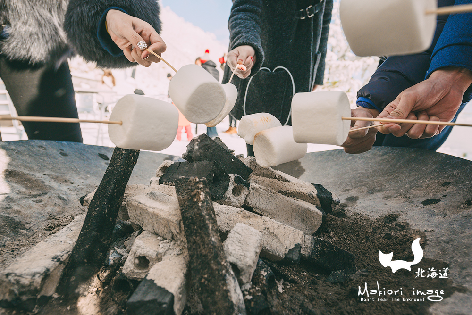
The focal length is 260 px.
Prompt: What width must the gripper clear to close on the white marshmallow @ (x=143, y=123), in millimetres? Roughly is fine.
Response: That'd be about 45 mm.

Prompt: How far is the burnt wood @ (x=98, y=223) from me, looking through this camera, in millimetres? Roughly is fine.
Response: 239 mm.

